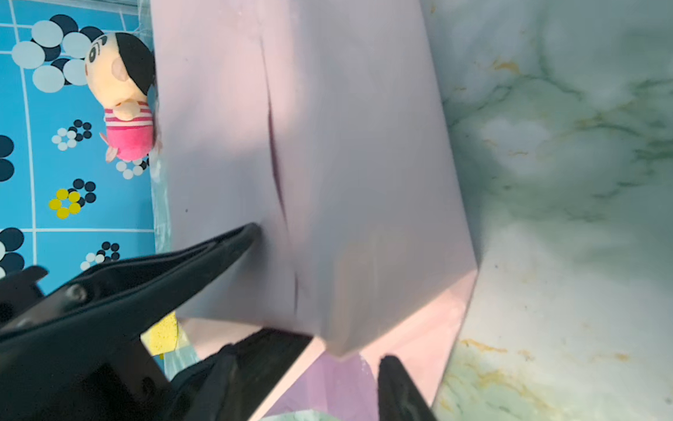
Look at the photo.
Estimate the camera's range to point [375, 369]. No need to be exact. 0.20 m.
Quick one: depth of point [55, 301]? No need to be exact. 0.12 m.
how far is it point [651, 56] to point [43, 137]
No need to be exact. 0.76 m.
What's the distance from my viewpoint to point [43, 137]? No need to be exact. 0.60 m.
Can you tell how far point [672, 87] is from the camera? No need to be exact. 0.10 m.
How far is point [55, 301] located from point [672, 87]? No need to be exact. 0.18 m.
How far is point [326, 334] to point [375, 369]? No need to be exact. 0.10 m.
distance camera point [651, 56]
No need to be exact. 0.10 m.
